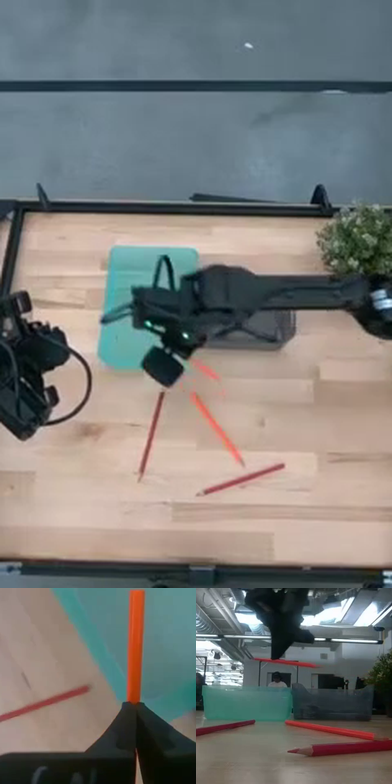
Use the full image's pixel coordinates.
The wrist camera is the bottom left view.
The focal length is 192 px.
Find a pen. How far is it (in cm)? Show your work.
Location: (134, 642)
Endpoints: (133, 702), (137, 590)
Size in pixels = √((137 − 133)² + (702 − 590)²) = 112 px
Physical size ≈ 5.7 cm
Distance from the camera = focal length × physical size ÷ size in pixels = 192 × 5.7 ÷ 112 = 9.8 cm
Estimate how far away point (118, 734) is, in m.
0.071
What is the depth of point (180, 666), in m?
0.223
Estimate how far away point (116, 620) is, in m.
0.226
